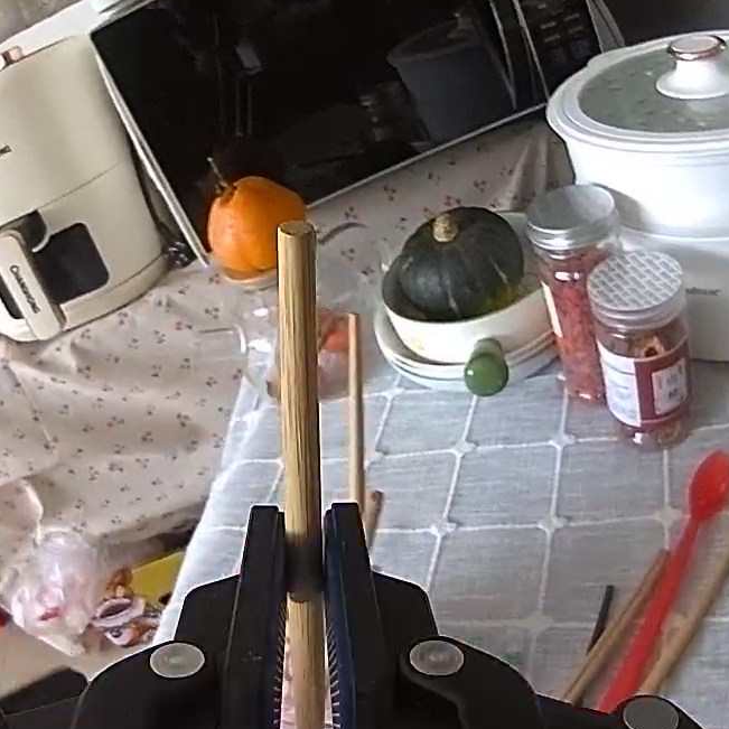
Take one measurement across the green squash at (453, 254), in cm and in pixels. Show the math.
Physical size ≈ 8.2 cm
Edges: (438, 214), (477, 316)
Size in pixels = √((477 - 438)² + (316 - 214)²) = 109 px
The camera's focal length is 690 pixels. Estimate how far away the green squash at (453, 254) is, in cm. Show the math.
Depth = focal length · physical size / size in pixels = 690 · 8.2 / 109 = 51.9 cm
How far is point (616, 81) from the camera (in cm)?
44.5
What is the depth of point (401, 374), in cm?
57.6
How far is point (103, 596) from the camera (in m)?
0.72
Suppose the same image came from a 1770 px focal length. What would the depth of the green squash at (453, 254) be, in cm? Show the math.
Depth = focal length · physical size / size in pixels = 1770 · 8.2 / 109 = 133.2 cm
